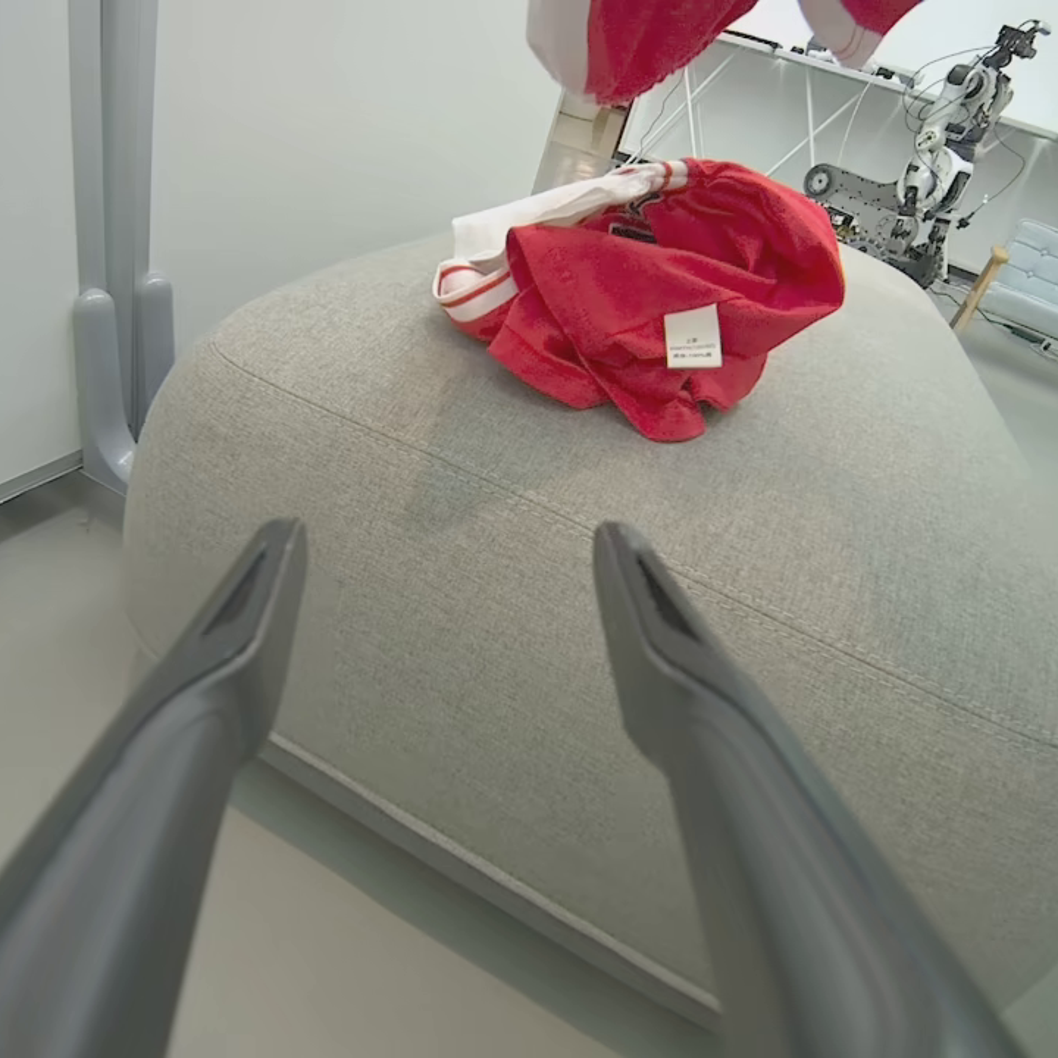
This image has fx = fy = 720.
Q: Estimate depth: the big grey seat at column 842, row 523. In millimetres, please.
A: 336 millimetres
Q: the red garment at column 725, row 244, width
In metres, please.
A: 0.153 metres
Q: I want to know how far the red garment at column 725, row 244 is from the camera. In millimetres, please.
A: 366 millimetres
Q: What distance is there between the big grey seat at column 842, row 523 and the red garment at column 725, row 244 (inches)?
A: 6.0 inches
